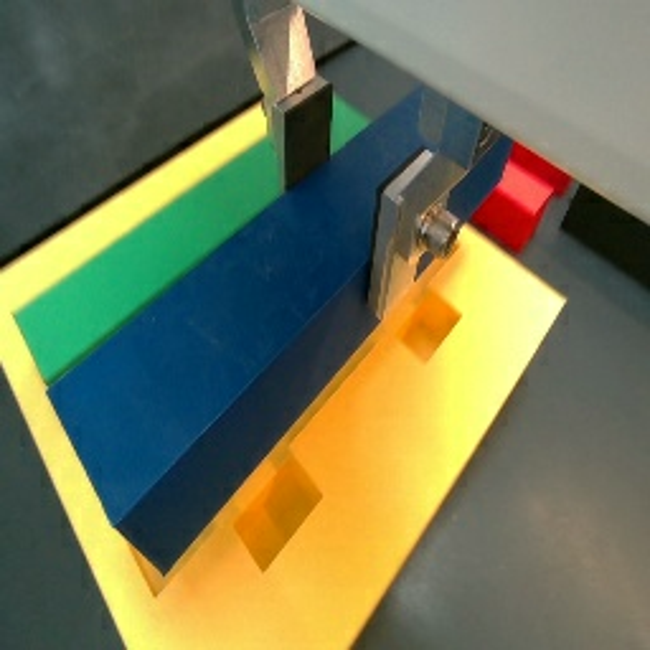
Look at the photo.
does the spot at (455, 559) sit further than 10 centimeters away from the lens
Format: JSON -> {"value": true}
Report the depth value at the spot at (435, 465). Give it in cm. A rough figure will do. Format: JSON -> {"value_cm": 17}
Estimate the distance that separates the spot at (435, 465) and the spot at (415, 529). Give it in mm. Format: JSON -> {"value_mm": 23}
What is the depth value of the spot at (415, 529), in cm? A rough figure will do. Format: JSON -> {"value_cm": 16}
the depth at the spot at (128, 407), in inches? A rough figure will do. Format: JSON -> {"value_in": 4}
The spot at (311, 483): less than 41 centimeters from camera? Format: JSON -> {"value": true}
